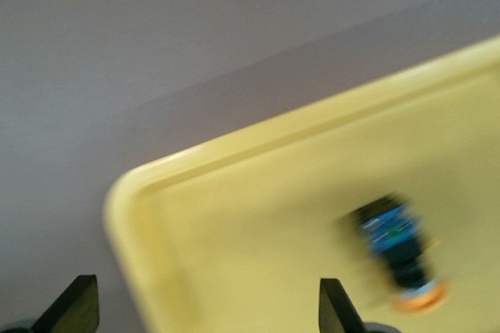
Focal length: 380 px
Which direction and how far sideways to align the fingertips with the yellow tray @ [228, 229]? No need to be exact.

Right: 5 mm.

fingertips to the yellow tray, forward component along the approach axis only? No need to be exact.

Approx. 121 mm.

